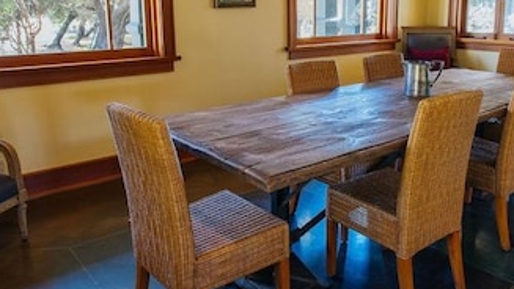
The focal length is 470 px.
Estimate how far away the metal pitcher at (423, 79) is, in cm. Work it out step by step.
Edge pixels: (403, 67), (444, 67)
True size ~ 24.7 cm
Size in pixels = 444 - 403 = 41 px
Distance = focal length * true size / size in pixels = 470 * 24.7 / 41 = 283.1 cm
